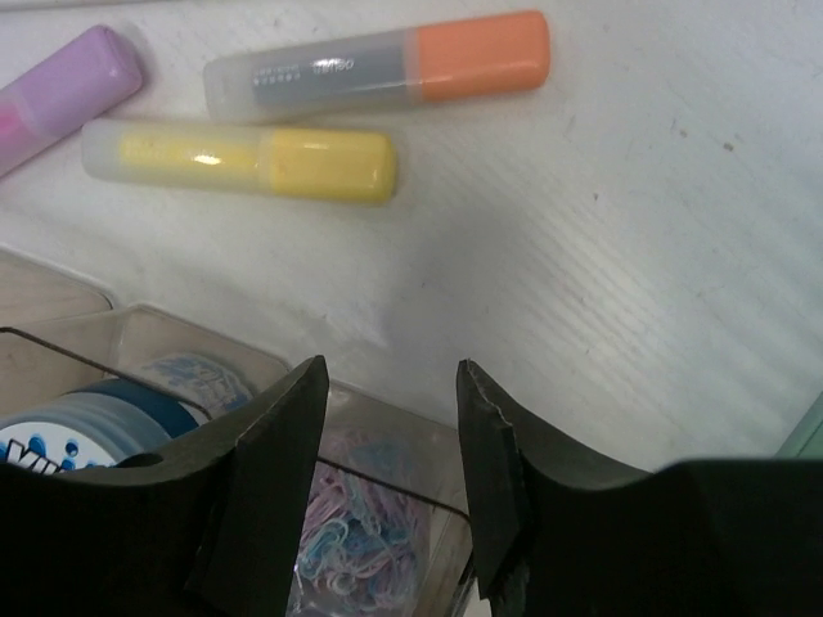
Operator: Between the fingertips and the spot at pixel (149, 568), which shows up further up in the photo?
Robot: The fingertips.
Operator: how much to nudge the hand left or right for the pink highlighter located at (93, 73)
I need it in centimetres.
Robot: 10.6 cm to the left.
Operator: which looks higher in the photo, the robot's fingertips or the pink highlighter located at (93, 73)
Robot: The pink highlighter located at (93, 73).
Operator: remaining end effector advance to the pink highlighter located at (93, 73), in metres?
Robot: 0.093 m.
